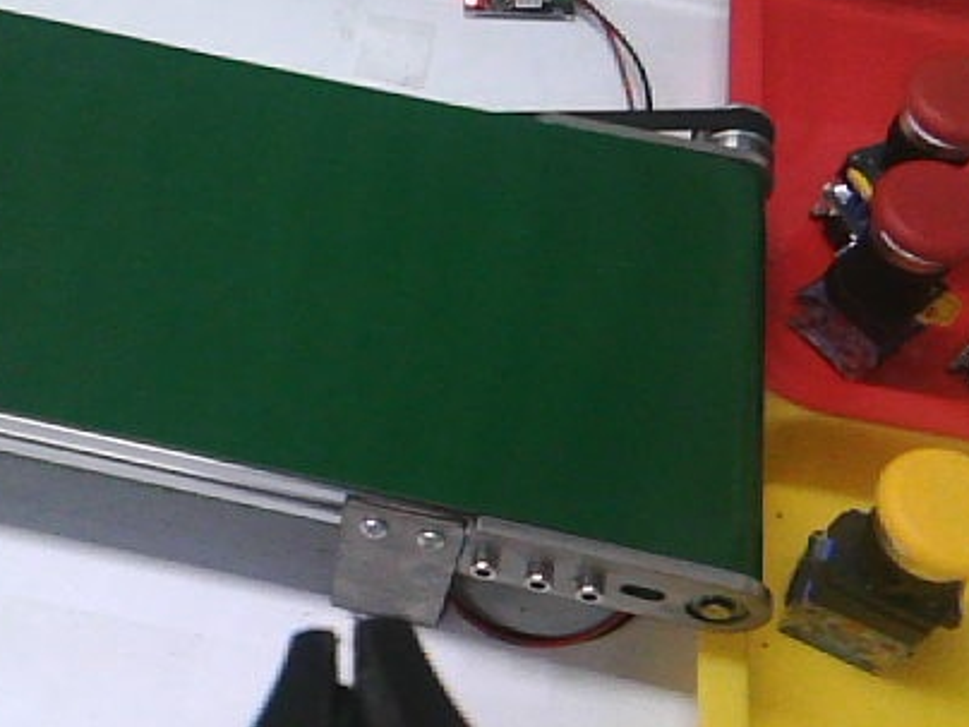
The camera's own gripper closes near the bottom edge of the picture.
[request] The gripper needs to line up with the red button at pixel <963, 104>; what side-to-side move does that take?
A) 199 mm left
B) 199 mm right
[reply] B
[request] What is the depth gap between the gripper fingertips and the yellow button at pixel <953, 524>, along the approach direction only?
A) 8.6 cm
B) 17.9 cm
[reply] B
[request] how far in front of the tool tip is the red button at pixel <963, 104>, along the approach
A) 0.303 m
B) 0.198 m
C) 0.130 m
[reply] A
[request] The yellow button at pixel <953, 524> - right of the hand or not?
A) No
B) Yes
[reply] B
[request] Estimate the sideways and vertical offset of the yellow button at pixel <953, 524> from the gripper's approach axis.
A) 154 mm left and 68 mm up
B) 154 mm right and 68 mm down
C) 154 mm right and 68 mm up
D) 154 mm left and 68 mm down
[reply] B
